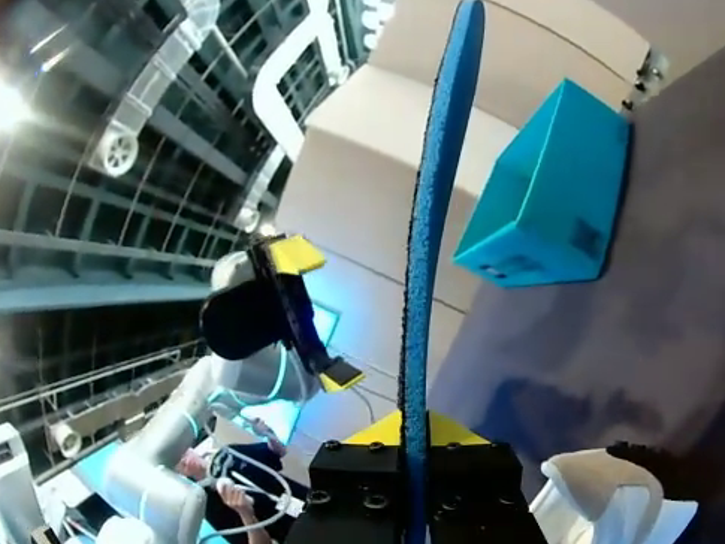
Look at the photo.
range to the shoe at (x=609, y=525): 0.3 feet
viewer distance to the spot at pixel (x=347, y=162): 5.7 feet
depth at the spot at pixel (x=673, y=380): 0.5 feet
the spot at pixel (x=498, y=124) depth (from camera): 6.0 feet
